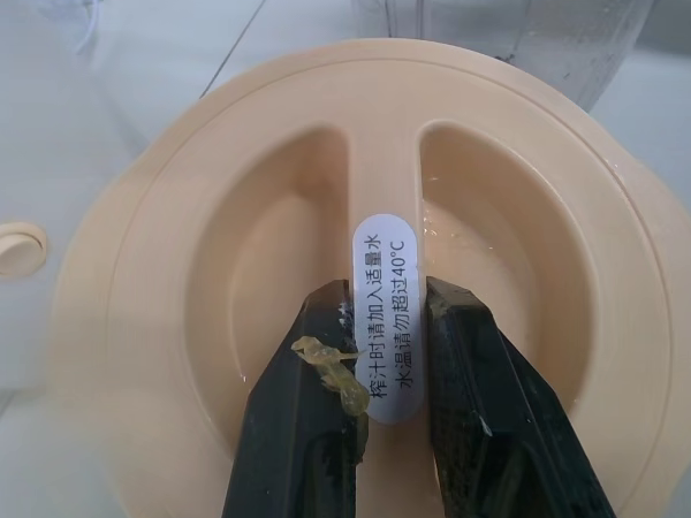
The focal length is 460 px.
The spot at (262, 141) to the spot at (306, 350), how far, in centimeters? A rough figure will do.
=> Approximately 7 centimeters
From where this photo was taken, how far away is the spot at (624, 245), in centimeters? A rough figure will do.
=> Approximately 11 centimeters
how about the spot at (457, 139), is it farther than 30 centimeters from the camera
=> No
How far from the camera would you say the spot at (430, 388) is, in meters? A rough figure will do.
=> Approximately 0.09 meters
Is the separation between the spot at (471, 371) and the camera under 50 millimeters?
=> No
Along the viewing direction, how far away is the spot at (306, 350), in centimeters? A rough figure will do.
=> Approximately 7 centimeters
